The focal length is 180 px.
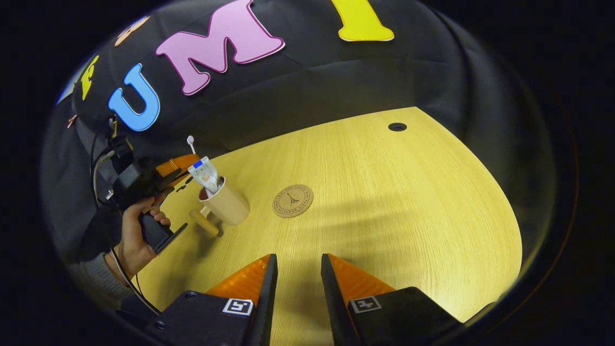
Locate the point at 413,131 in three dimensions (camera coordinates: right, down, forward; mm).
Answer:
(286, -130, 389)

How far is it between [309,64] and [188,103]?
1.407ft

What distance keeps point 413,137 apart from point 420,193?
19.9cm

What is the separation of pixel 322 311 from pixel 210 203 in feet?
0.98

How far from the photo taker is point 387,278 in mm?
167

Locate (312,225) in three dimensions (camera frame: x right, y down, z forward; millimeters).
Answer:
(10, 102, 287)

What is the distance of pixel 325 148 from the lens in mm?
468

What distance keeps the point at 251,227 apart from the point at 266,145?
37.1cm

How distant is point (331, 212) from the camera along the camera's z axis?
295mm

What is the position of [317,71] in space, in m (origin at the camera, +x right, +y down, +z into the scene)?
(0.034, -0.336, 0.427)

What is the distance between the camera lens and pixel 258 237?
0.985 ft

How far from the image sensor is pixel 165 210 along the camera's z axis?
21.70 inches

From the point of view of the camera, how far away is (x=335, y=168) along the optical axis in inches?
15.20

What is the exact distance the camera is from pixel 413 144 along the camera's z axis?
353 mm

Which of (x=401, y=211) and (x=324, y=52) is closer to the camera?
(x=401, y=211)

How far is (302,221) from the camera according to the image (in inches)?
11.90

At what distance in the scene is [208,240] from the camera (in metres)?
0.34

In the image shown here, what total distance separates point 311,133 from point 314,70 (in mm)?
237

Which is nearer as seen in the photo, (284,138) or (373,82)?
(373,82)

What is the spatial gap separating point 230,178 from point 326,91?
0.44 meters

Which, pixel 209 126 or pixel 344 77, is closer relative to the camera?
pixel 344 77

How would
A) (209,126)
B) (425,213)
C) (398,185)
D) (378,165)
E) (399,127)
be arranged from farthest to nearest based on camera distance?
(209,126)
(399,127)
(378,165)
(398,185)
(425,213)

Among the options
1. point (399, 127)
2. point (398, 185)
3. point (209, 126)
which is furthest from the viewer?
point (209, 126)
